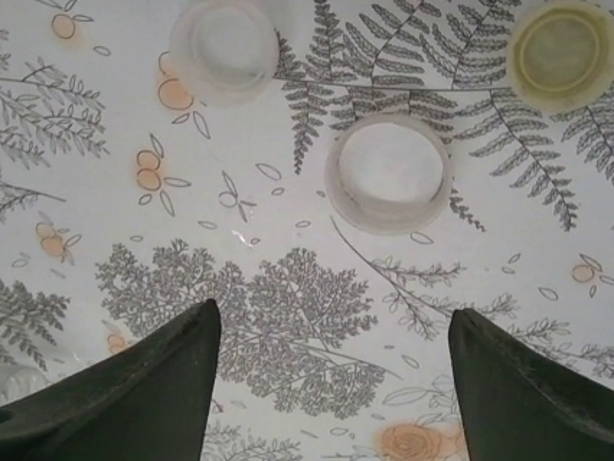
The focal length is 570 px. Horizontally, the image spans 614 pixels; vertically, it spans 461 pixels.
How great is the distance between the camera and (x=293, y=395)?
258 mm

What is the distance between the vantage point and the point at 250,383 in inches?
10.28

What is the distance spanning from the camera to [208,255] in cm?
23.0

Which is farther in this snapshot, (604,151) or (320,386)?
(320,386)

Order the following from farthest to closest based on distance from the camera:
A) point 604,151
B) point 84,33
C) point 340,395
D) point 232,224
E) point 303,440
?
point 303,440 → point 340,395 → point 232,224 → point 84,33 → point 604,151

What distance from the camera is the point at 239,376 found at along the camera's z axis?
0.260m

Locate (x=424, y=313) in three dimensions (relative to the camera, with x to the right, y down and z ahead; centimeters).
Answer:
(4.6, 3.3, 22.0)

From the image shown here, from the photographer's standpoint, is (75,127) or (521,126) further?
(75,127)

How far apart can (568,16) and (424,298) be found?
0.110m

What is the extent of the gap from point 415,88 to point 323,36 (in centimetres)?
3.3

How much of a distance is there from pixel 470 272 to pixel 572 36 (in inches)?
3.44

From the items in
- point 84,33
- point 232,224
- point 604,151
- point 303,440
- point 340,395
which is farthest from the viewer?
point 303,440

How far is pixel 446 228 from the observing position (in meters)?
0.200

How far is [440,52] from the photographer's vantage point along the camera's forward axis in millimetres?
172

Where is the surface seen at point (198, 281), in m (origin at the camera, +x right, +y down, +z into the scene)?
(-0.045, 0.021, 0.238)

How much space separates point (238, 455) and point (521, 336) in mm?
158

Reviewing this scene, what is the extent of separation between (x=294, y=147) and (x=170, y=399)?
0.363ft

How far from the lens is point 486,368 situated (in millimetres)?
109

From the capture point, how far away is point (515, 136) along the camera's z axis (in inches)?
7.03

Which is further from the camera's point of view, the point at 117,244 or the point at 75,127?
the point at 117,244

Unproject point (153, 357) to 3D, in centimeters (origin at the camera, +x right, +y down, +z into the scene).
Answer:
(-2.8, 2.3, 10.4)

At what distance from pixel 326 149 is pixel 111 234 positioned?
3.93 inches

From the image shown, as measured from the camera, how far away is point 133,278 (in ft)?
0.805
